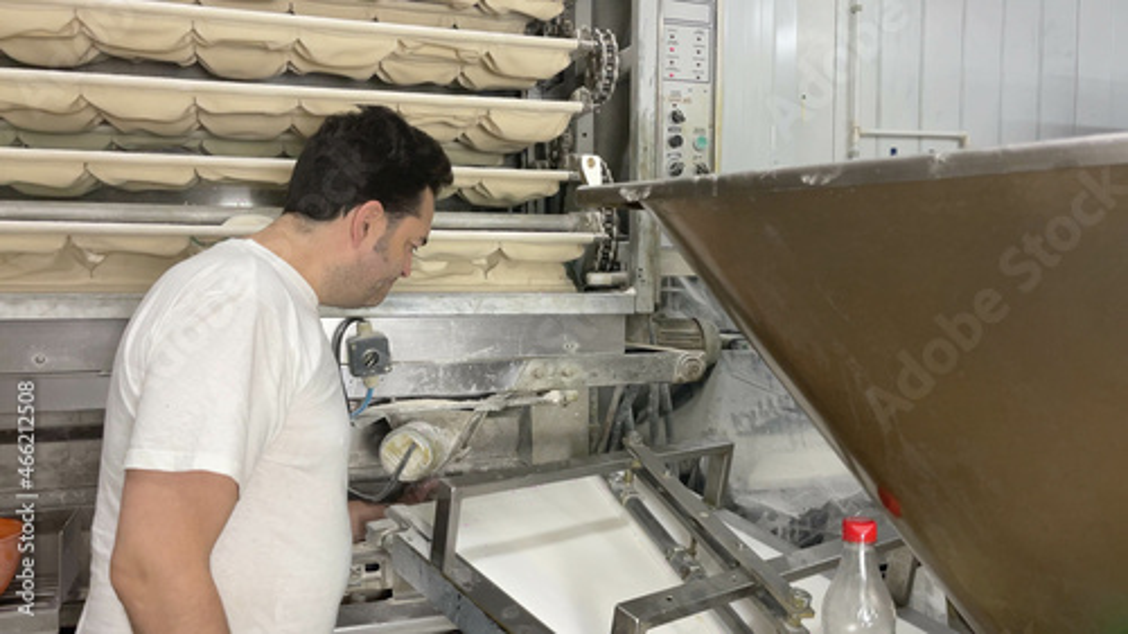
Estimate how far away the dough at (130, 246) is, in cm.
146.2
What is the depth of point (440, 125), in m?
1.646
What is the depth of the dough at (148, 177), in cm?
148.7
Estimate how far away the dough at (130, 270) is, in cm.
153.1
